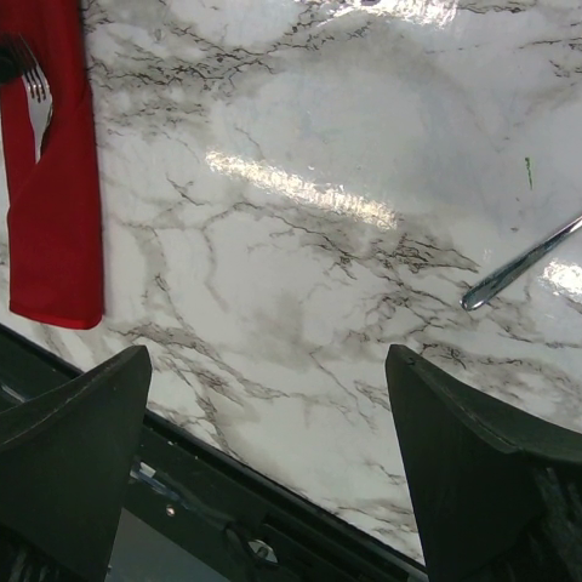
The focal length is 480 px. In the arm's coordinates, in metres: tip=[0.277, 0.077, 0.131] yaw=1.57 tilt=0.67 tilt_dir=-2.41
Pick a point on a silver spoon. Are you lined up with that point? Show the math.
Silver spoon: pixel (498, 279)
Where the gripper would land if lowered vertically: (380, 254)
Error right in the image ~ 0.058 m
Error up in the image ~ -0.004 m
Image right, in the arm's axes = (cos(yaw), sin(yaw)) = (cos(1.57), sin(1.57)) = (0.001, 1.000)
Image up, in the arm's axes = (-sin(yaw), cos(yaw)) = (-1.000, 0.001)
Move = error right * image right + error up * image up = 0.058 * (0.001, 1.000) + (-0.004) * (-1.000, 0.001) = (0.004, 0.058) m
Target = tip + move = (0.277, 0.077) + (0.004, 0.058) = (0.281, 0.135) m
Length of the move = sqrt(0.004**2 + 0.058**2) = 0.058 m
Lined up (within 0.02 m)? 0.058 >= 0.02, so no
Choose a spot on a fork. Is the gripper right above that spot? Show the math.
Fork: pixel (35, 84)
Where the gripper would land if lowered vertically: (380, 254)
Error right in the image ~ -0.223 m
Error up in the image ~ 0.087 m
Image right, in the arm's axes = (cos(yaw), sin(yaw)) = (cos(1.57), sin(1.57)) = (0.001, 1.000)
Image up, in the arm's axes = (-sin(yaw), cos(yaw)) = (-1.000, 0.001)
Move = error right * image right + error up * image up = -0.223 * (0.001, 1.000) + 0.087 * (-1.000, 0.001) = (-0.087, -0.223) m
Target = tip + move = (0.277, 0.077) + (-0.087, -0.223) = (0.190, -0.146) m
Length of the move = sqrt((-0.087)**2 + (-0.223)**2) = 0.239 m
Lined up (within 0.02 m)? 0.239 >= 0.02, so no
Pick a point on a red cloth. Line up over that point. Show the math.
Red cloth: pixel (55, 215)
Where the gripper would land if lowered vertically: (380, 254)
Error right in the image ~ -0.222 m
Error up in the image ~ 0.004 m
Image right, in the arm's axes = (cos(yaw), sin(yaw)) = (cos(1.57), sin(1.57)) = (0.001, 1.000)
Image up, in the arm's axes = (-sin(yaw), cos(yaw)) = (-1.000, 0.001)
Move = error right * image right + error up * image up = -0.222 * (0.001, 1.000) + 0.004 * (-1.000, 0.001) = (-0.004, -0.222) m
Target = tip + move = (0.277, 0.077) + (-0.004, -0.222) = (0.273, -0.145) m
Length of the move = sqrt((-0.004)**2 + (-0.222)**2) = 0.222 m
Already lined up (within 0.02 m)? 0.222 >= 0.02, so no
